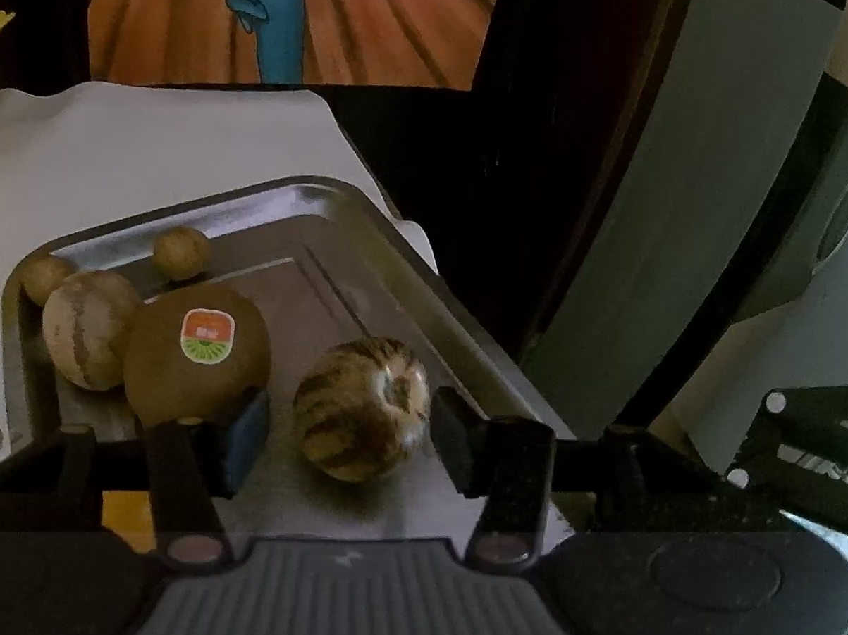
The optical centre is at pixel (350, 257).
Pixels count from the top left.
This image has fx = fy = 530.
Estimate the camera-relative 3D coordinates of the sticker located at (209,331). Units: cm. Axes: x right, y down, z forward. (-4.7, 2.0, 17.4)
